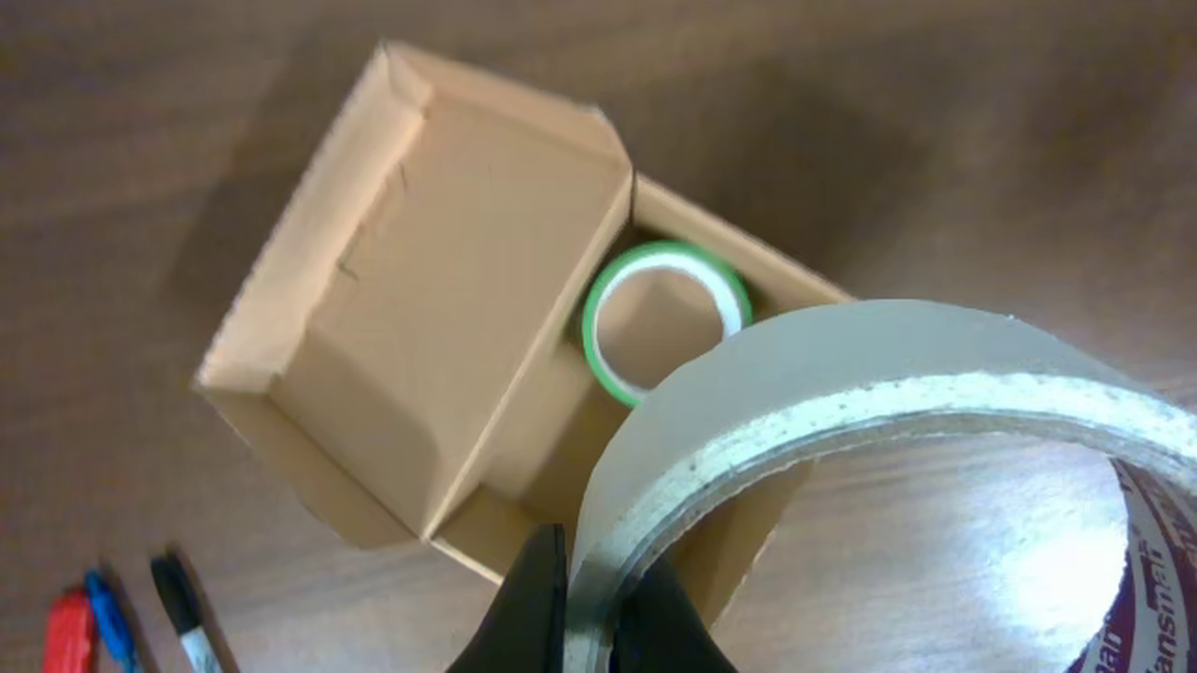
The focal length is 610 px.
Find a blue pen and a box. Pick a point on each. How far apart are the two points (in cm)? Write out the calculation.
Blue pen: pixel (109, 619), depth ~ 36.9 cm
Box: pixel (397, 380), depth ~ 29.5 cm
Gap across the image ~ 25.4 cm
Depth gap = 36.9 - 29.5 = 7.4 cm
Straight-line distance = sqrt(gap across the image**2 + depth gap**2) = sqrt(25.4**2 + 7.4**2) = 26.5 cm
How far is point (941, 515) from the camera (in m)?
0.367
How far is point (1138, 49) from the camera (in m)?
0.364
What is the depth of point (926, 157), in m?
0.366
